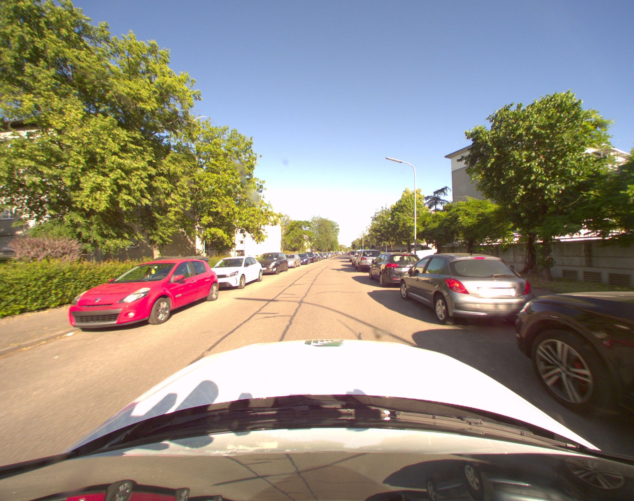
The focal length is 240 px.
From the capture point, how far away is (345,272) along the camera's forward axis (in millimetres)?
17542

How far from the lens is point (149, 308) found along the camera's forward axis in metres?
5.33

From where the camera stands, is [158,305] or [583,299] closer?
[583,299]

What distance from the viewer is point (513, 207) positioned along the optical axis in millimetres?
9567

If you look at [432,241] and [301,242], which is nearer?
[432,241]

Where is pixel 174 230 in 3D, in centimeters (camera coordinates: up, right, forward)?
(150, -1102, 1871)

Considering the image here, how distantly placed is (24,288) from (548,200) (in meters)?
16.5

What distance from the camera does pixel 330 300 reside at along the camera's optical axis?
755cm

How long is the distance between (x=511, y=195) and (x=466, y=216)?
21.4 feet

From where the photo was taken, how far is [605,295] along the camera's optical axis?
2.25m

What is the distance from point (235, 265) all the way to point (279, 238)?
58.6 metres

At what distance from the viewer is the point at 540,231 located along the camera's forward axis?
8.70 meters

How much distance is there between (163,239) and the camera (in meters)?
17.3

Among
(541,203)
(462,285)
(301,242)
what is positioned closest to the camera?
(462,285)

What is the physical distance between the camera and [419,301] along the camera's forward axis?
6355 mm

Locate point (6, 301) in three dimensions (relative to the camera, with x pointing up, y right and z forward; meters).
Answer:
(-1.27, -7.83, 6.18)

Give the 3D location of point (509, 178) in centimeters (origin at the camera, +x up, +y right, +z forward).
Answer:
(277, 750, 919)

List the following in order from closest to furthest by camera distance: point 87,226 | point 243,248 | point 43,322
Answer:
1. point 43,322
2. point 87,226
3. point 243,248

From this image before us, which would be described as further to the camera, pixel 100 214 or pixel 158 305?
pixel 100 214

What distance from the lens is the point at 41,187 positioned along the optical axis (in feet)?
36.8

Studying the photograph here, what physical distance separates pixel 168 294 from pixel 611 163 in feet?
49.5

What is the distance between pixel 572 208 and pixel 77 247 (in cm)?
2203

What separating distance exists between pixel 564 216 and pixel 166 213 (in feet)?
74.8
